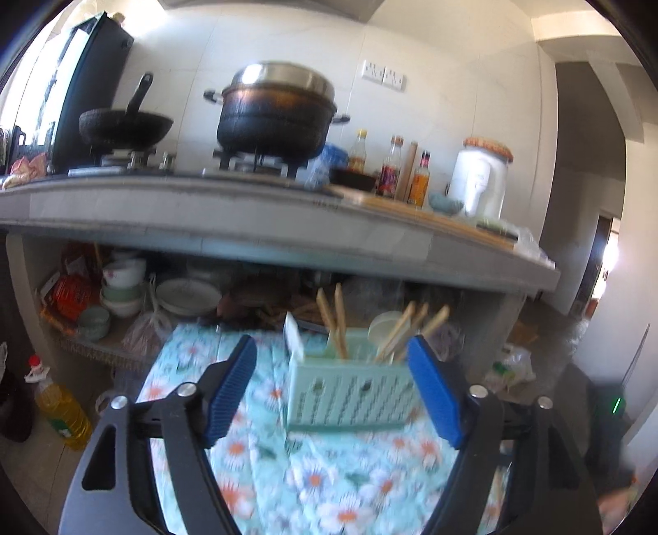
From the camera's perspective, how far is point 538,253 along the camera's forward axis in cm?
60.2

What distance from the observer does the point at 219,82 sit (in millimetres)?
647

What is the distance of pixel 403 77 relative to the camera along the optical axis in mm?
754

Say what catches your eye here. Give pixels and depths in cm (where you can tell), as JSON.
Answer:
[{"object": "oil bottle", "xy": [62, 412]}, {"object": "large black pot", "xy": [276, 111], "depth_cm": 42.2}, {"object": "concrete counter", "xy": [288, 214], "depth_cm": 34.3}, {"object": "wok", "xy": [123, 123]}]

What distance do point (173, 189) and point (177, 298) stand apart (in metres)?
0.41

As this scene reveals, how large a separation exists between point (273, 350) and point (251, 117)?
46.6 centimetres

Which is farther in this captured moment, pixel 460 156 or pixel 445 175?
pixel 445 175

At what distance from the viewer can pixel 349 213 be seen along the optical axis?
1.187ft

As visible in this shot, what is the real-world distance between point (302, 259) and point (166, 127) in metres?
0.54

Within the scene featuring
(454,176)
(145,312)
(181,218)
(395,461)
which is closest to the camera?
(395,461)

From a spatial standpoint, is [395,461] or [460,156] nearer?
[395,461]

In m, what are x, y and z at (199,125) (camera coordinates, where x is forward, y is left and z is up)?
(0.699, 0.466, 0.543)

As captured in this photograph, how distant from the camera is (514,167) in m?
1.00

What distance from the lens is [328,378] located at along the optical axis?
0.887 feet

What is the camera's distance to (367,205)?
0.39 m

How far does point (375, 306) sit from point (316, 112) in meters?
0.52

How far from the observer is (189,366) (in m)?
0.35

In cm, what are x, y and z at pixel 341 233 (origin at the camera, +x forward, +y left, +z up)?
(37.1, -1.8, 6.4)
